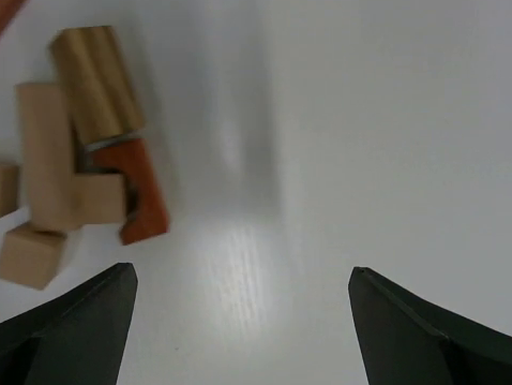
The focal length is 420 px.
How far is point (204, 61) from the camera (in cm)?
27.2
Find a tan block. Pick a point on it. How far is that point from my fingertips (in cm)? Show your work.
Where the fingertips would meet: pixel (238, 282), depth ≈ 14.9 cm
Tan block: pixel (102, 194), depth ≈ 25.0 cm
Forward = object depth - fingertip depth = 25.0 - 14.9 = 10.1 cm
Right of the fingertips ≈ -8.3 cm
Down from the fingertips ≈ -3.7 cm
Distance = sqrt(forward^2 + right^2 + down^2) = sqrt(10.1^2 + (-8.3)^2 + (-3.7)^2) = 13.6 cm
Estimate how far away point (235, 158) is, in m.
0.285
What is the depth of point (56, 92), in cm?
25.0
